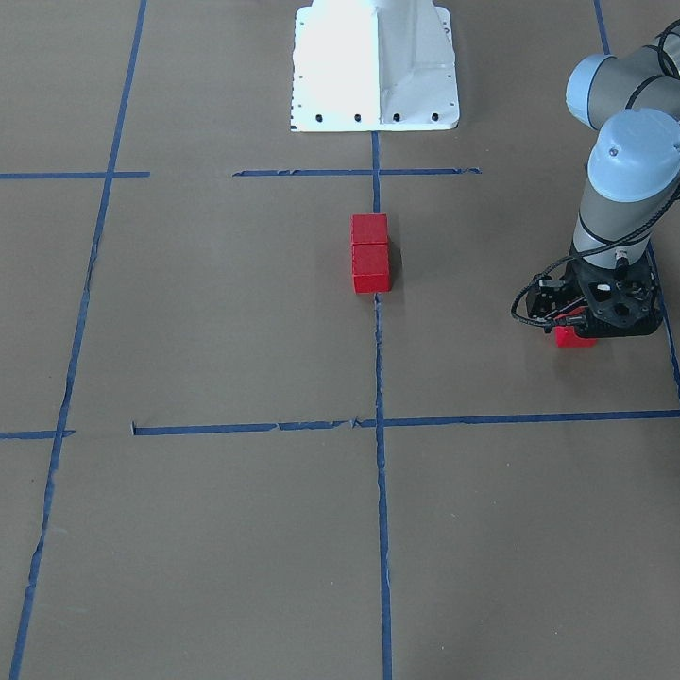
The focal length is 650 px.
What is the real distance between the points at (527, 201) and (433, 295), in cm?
21.6
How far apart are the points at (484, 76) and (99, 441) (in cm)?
80.4
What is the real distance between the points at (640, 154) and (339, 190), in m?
0.531
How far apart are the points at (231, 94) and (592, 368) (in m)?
0.710
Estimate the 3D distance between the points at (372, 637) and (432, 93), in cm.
80.1
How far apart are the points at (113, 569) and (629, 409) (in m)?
0.659
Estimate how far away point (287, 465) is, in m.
0.808
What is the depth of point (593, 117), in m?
0.716
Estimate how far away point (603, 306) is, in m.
0.661
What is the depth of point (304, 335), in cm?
87.9
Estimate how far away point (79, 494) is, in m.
0.783
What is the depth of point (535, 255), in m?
0.949
